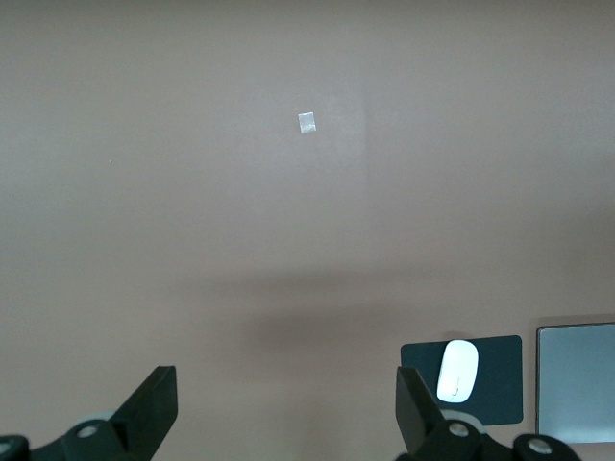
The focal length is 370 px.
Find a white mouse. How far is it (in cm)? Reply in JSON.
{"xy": [459, 360], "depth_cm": 62.1}
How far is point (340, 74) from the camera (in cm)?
57.8
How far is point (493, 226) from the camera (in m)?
0.61
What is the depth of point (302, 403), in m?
0.66
